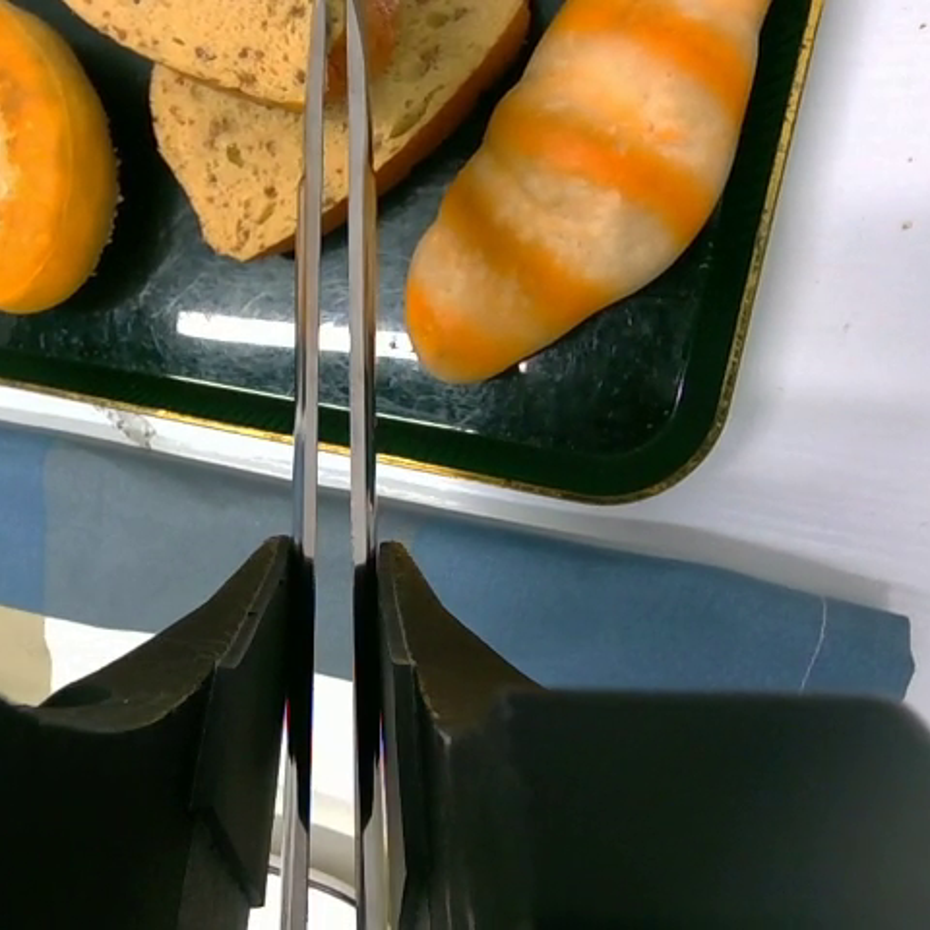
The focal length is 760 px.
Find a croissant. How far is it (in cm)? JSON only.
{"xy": [595, 175], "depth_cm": 17.6}
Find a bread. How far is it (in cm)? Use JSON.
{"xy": [229, 150], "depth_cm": 21.7}
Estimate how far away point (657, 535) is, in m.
0.220
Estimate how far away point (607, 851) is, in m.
0.030
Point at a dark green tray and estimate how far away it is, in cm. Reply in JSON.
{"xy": [617, 411], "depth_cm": 21.6}
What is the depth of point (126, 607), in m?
0.274
